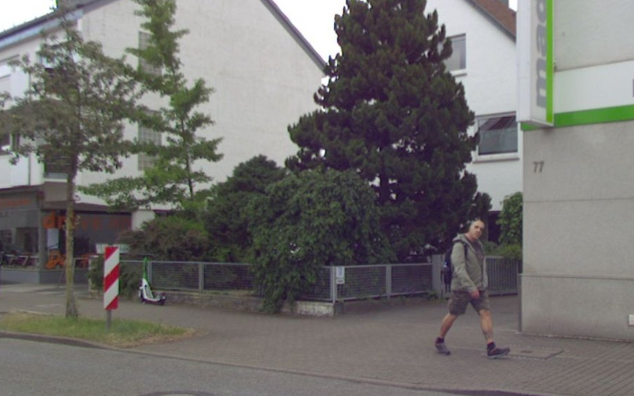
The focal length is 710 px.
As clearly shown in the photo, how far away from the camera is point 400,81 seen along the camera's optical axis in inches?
613

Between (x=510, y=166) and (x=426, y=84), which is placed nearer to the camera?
(x=426, y=84)

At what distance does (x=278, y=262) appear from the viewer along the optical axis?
14.8 metres

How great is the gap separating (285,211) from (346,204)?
140cm

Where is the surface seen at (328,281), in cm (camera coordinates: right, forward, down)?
(25, 1452, 167)

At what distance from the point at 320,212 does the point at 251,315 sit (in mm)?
2440

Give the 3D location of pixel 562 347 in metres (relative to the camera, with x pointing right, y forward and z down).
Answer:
(3.34, 9.31, 1.98)

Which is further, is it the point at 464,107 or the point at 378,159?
the point at 464,107

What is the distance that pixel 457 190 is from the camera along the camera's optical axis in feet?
51.8

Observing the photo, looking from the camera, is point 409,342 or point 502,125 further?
point 502,125

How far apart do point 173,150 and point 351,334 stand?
12324 mm

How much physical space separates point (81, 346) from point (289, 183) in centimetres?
532

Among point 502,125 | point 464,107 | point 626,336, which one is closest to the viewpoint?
point 626,336

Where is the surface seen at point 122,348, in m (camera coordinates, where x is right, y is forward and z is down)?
(-2.93, 10.90, 2.22)

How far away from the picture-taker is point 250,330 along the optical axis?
11.9m

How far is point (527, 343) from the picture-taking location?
31.5 ft

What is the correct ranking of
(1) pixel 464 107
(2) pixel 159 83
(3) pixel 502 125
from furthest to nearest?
(3) pixel 502 125, (2) pixel 159 83, (1) pixel 464 107

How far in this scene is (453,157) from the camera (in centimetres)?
1577

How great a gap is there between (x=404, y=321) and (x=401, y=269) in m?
2.98

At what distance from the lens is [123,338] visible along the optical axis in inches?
444

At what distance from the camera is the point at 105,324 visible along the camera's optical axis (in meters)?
12.5

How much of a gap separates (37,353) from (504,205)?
13.9 m

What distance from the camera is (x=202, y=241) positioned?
761 inches
